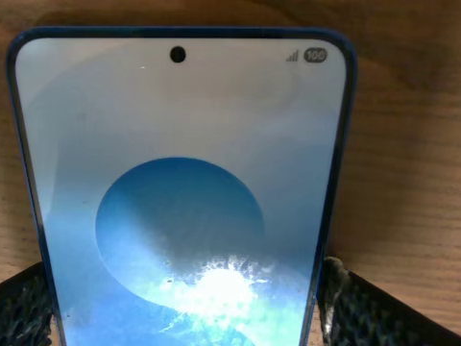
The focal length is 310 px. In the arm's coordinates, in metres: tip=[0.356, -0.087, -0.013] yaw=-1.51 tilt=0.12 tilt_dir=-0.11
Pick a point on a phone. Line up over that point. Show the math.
Phone: at (182, 120)
Spot straight below the gripper: (189, 283)
Error right in the image ~ -0.002 m
Error up in the image ~ 0.051 m
Image right, in the arm's axes = (cos(yaw), sin(yaw)) = (cos(-1.51), sin(-1.51)) = (0.061, -0.998)
Image up, in the arm's axes = (-sin(yaw), cos(yaw)) = (0.998, 0.061)
Move = error right * image right + error up * image up = -0.002 * (0.061, -0.998) + 0.051 * (0.998, 0.061) = (0.051, 0.005) m
Goal = tip + move = (0.356, -0.087) + (0.051, 0.005) = (0.407, -0.082) m
Length of the move = sqrt(0.051**2 + 0.005**2) = 0.051 m
Lined up already (within 0.02 m)? 0.051 >= 0.02, so no
